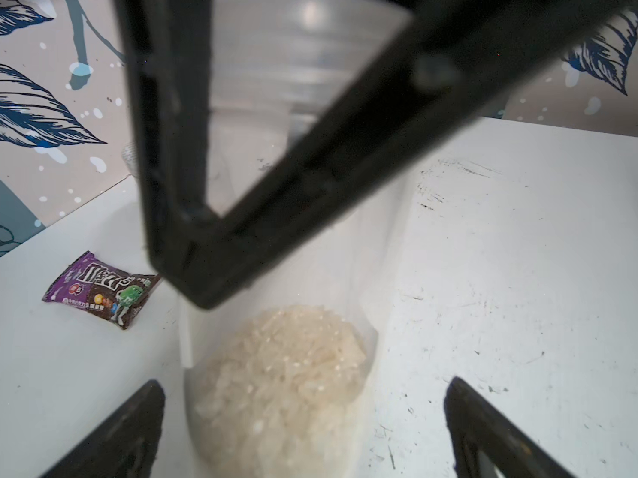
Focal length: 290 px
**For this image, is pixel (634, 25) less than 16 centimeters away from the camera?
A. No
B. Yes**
A

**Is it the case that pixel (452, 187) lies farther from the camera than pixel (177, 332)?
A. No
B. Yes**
B

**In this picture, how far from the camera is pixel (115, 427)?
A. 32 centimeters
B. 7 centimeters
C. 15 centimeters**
B

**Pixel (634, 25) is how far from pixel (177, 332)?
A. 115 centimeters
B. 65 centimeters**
B

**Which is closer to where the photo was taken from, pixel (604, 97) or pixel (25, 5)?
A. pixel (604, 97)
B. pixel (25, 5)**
B

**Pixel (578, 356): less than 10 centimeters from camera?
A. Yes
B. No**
B

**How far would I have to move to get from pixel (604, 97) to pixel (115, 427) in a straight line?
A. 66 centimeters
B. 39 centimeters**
A

